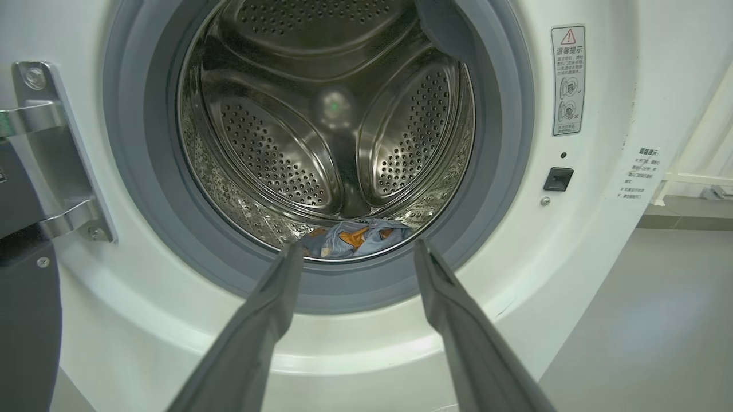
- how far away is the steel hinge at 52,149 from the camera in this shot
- 0.176 m
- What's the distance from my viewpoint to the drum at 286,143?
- 0.511 m
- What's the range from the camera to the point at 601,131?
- 0.221 m
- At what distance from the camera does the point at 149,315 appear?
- 0.258 m
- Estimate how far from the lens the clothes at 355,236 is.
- 0.401 m
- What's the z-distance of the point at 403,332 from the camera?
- 0.318 m
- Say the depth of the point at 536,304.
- 0.292 m
